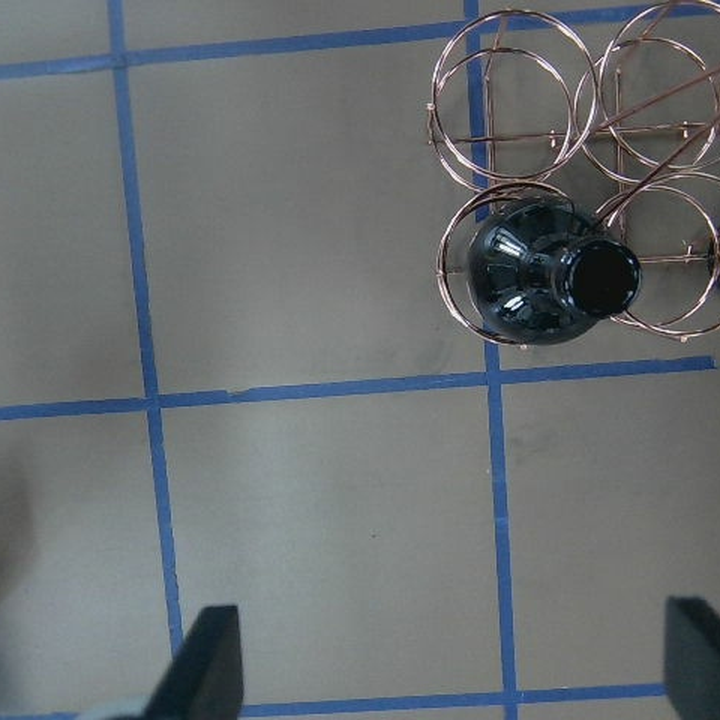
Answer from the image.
Say whether the bottle near x=584, y=281 is less than 9 cm from the pincer tips. Format: JSON
Answer: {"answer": false}
